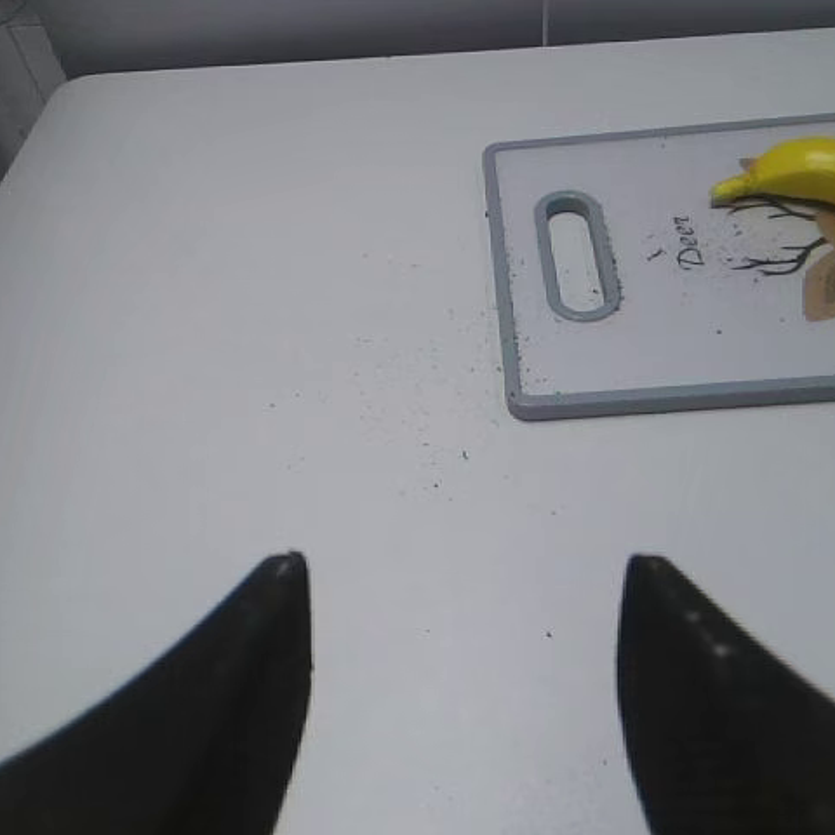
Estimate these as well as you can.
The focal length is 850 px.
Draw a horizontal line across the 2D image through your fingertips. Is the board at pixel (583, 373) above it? Yes.
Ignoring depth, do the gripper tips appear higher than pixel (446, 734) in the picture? Yes.
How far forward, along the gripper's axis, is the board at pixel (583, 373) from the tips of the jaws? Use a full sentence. Along the tool axis, the board at pixel (583, 373) sits beyond the tool tip by 305 millimeters.
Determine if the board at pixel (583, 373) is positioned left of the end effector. No
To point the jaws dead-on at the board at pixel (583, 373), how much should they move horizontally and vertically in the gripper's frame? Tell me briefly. It's 64 millimeters to the right and 69 millimeters down.
